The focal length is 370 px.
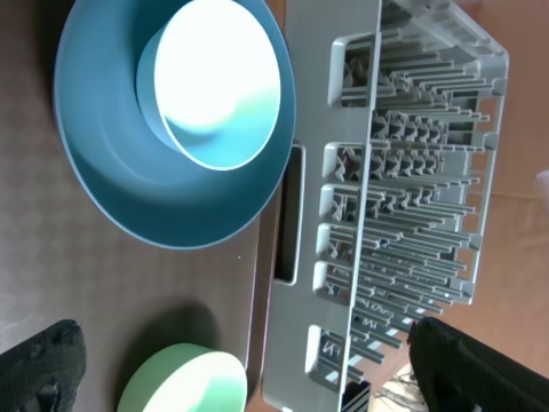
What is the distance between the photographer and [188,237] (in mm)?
272

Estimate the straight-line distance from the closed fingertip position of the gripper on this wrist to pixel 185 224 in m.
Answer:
0.198

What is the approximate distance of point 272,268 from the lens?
1.358ft

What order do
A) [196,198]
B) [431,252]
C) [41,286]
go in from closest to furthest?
[41,286], [196,198], [431,252]

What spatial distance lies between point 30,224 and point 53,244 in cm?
2.0

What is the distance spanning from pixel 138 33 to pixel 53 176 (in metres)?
0.114

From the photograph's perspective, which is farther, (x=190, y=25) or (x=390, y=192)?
(x=390, y=192)

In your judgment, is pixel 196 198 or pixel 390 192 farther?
pixel 390 192

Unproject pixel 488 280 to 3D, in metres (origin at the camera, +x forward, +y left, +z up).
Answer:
(0.841, -0.464, -0.163)

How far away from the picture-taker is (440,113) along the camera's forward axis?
2.022ft

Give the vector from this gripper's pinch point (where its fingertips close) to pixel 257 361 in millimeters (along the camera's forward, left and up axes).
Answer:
(332, 11, -145)

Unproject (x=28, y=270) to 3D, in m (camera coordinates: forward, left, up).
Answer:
(0.230, 0.162, -0.043)

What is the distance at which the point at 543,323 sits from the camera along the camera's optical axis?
78.4cm

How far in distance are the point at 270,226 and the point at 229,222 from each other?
10.4 centimetres

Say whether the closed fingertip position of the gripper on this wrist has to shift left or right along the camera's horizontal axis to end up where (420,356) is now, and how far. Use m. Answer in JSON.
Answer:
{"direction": "right", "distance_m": 0.042}

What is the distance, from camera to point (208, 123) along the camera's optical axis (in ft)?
1.022

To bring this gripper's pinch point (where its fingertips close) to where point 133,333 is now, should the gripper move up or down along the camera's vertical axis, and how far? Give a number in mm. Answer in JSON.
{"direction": "down", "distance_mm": 72}

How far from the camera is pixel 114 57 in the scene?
244 mm

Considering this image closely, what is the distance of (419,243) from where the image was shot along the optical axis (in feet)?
2.087

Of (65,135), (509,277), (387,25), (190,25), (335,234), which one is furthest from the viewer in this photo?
(509,277)

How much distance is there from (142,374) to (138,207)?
14.4cm

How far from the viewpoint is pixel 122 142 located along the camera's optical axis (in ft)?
0.861

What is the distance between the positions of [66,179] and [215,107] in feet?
0.435

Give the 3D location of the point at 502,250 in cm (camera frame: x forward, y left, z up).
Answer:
(82.2, -48.1, -9.4)

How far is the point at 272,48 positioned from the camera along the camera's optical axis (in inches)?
11.67

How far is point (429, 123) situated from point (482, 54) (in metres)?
0.145

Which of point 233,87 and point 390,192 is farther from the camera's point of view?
point 390,192
